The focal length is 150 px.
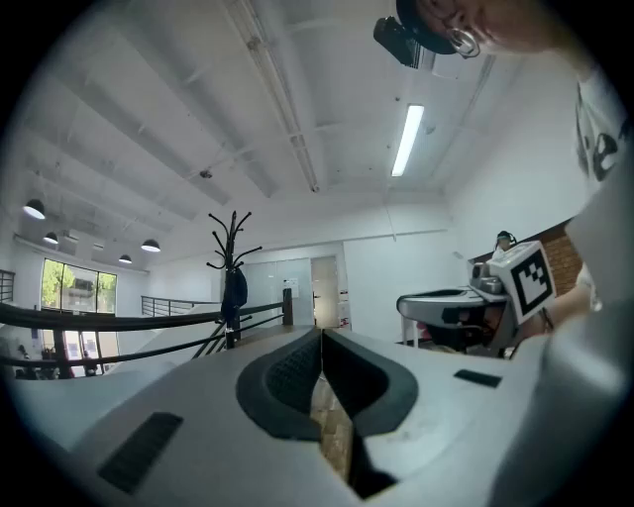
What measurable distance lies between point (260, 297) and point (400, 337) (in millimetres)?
4455

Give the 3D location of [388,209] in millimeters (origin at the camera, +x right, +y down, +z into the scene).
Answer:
(1585, -981, 3112)

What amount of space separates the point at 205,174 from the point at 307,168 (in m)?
1.822

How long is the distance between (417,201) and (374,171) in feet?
4.036

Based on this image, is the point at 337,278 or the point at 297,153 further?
the point at 337,278

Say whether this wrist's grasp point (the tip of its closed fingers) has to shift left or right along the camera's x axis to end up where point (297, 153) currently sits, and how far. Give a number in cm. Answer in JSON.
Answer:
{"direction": "left", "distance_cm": 36.7}

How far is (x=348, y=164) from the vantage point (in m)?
2.802

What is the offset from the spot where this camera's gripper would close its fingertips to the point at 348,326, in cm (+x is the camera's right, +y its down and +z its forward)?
(63.0, 151.3, 286.0)

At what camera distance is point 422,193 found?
3075mm

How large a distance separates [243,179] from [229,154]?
79.4 cm

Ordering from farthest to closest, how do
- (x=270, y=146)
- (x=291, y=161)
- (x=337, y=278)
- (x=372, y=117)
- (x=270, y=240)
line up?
1. (x=337, y=278)
2. (x=270, y=240)
3. (x=291, y=161)
4. (x=270, y=146)
5. (x=372, y=117)

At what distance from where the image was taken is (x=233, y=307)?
2.490ft

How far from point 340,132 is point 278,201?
216.1cm

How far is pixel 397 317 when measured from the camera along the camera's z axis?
2659 millimetres

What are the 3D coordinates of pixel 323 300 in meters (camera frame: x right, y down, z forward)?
(0.173, 1.583, 4.828)

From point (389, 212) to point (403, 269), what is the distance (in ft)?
4.236

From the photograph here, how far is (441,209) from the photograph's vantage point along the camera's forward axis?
2901 millimetres

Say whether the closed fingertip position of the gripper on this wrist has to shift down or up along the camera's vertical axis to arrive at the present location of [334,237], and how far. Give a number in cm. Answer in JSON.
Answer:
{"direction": "up", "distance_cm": 39.0}

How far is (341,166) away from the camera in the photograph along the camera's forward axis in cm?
285.6

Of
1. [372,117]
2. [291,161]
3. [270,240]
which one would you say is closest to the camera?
[372,117]

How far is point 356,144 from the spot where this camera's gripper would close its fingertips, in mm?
3062

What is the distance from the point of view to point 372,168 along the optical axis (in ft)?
9.535

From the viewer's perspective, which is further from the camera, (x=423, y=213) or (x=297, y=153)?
(x=423, y=213)

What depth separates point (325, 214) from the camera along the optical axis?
10.849ft

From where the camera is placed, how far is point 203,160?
7.524ft

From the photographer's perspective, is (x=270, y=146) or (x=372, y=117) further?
(x=270, y=146)

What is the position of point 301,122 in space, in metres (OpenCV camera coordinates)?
(-0.245, -1.941, 1.796)
